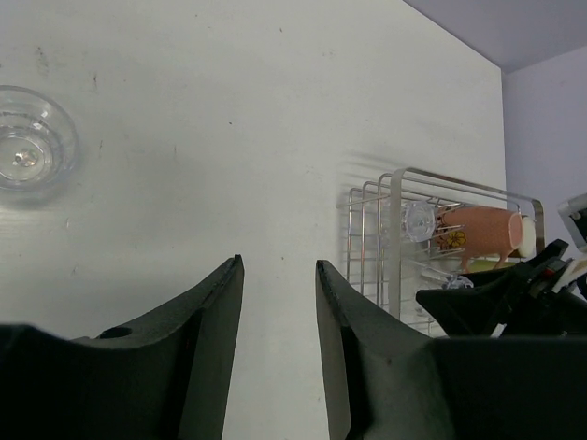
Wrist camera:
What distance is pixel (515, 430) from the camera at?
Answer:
~2.9 cm
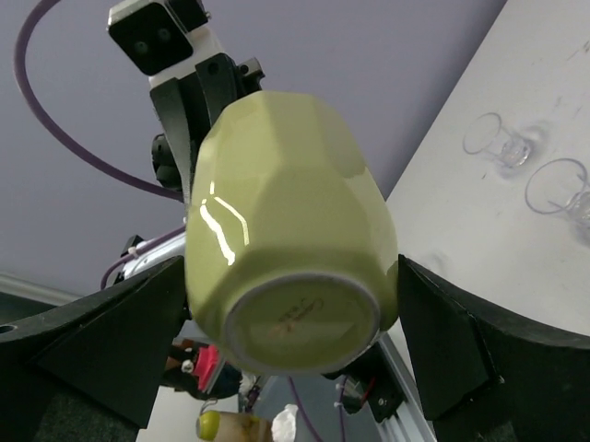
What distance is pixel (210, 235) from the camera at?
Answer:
~10.9 cm
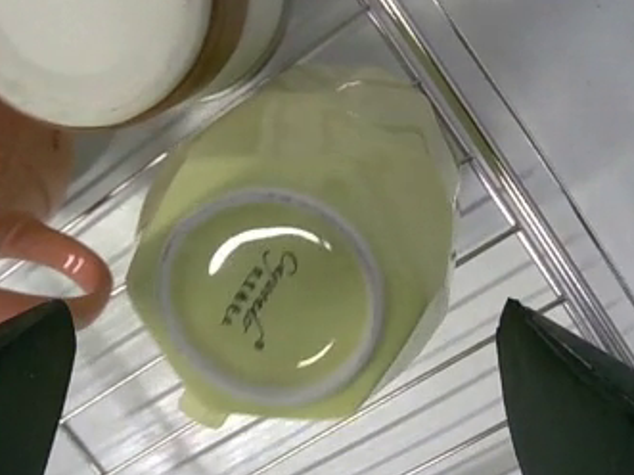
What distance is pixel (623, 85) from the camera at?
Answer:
~26.2 cm
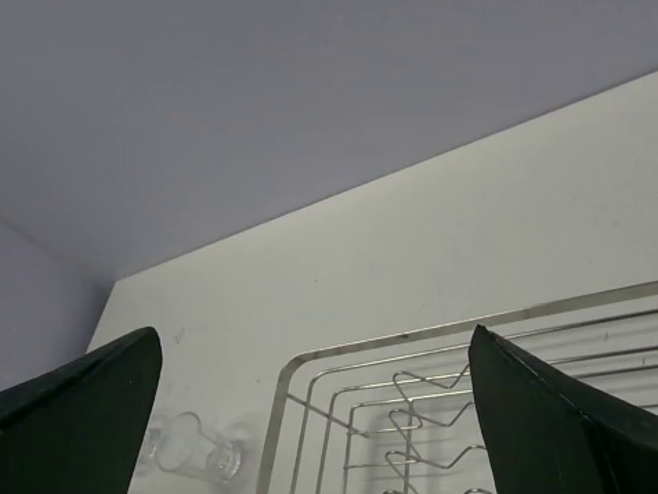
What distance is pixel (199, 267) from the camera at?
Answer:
~87.9 cm
